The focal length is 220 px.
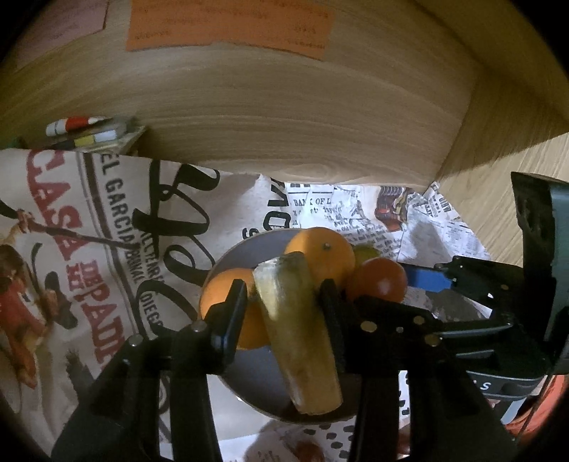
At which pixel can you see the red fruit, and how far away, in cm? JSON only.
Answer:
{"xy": [377, 284], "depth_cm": 13.8}

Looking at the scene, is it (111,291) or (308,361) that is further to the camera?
(111,291)

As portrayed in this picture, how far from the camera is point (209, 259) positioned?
21.2cm

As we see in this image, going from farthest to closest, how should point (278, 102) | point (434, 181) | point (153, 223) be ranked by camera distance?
point (434, 181) → point (278, 102) → point (153, 223)

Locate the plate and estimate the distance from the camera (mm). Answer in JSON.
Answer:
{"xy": [256, 377], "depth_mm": 135}

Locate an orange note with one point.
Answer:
(227, 28)

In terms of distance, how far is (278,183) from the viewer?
0.885 feet

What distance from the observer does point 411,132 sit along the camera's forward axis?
280 millimetres

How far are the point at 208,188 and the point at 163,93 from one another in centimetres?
11.6

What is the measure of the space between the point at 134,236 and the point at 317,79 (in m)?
0.23

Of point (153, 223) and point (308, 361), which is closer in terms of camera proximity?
point (308, 361)

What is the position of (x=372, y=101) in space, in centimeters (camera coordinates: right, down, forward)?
(11.4, -16.5, 23.1)

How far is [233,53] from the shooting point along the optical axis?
0.514 ft

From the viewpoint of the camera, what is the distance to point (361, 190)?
33.1 cm

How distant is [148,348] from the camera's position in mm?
64

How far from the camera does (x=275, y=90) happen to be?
0.20 metres

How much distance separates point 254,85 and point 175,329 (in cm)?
24.3

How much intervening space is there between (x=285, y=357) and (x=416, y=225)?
1.165ft

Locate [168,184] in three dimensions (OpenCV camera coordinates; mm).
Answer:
(-86, -33, 143)

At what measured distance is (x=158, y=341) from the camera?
0.07 m
